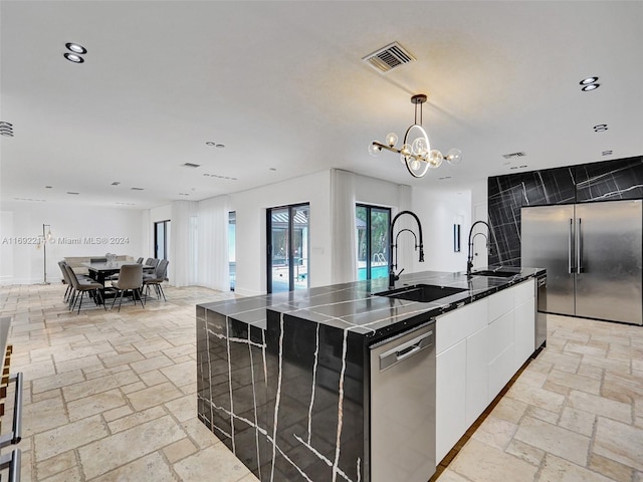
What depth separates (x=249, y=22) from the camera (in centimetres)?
189

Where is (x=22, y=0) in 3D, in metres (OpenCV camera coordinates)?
(-1.58, -1.27, 1.69)

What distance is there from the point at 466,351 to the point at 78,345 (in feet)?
14.9

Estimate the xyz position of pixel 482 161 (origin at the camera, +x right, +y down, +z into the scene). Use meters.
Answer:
(2.59, -1.29, 5.14)

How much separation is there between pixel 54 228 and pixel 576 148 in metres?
14.0

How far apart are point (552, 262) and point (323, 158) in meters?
4.43

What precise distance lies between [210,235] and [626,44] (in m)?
8.73

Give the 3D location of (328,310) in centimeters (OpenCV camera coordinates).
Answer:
(3, 36, 167)

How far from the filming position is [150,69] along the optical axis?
7.86 feet

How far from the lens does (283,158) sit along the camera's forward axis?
4.91 meters

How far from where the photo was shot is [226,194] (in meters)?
8.51

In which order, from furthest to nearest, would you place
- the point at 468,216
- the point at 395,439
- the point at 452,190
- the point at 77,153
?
the point at 468,216, the point at 452,190, the point at 77,153, the point at 395,439

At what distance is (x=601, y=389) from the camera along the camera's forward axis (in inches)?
112

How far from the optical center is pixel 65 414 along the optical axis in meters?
2.47

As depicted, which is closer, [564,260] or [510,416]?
[510,416]

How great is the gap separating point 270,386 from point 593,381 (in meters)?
3.14

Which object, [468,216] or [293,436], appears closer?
[293,436]

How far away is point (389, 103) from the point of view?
9.79 feet

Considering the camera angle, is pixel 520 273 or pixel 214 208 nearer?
pixel 520 273

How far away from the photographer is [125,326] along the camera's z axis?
195 inches

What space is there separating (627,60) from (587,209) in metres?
3.78

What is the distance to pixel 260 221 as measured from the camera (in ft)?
24.4

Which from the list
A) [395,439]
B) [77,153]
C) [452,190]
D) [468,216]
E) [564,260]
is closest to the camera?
[395,439]
